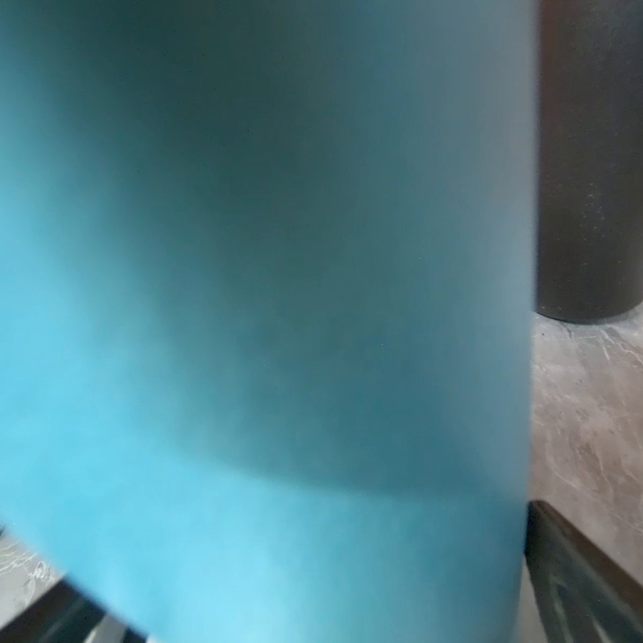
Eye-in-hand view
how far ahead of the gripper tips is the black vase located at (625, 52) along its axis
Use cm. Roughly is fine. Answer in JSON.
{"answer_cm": 13}
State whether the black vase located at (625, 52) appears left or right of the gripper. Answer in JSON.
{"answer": "right"}
